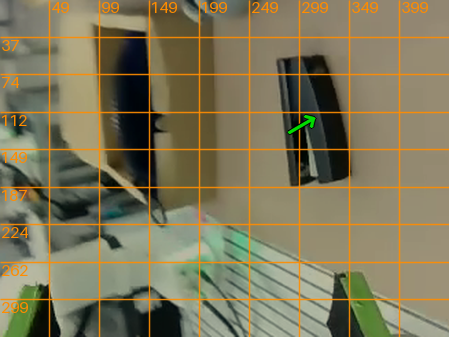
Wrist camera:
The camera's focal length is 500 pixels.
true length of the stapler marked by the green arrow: 11.4 cm
